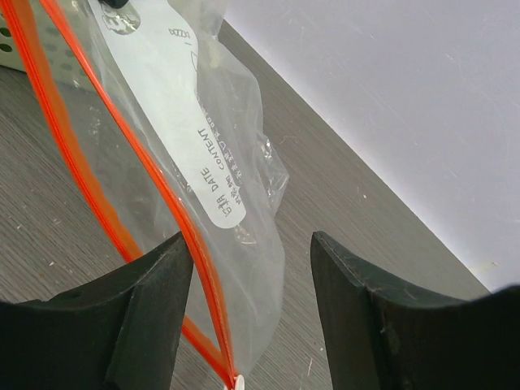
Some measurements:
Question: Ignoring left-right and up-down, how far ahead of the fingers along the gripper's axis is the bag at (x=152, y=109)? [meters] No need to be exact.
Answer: 0.04m.

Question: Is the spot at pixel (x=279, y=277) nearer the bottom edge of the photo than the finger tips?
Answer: Yes.

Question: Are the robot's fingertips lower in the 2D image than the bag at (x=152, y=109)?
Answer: Yes.

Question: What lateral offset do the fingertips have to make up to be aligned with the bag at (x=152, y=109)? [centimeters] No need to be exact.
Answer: Left: 4cm.

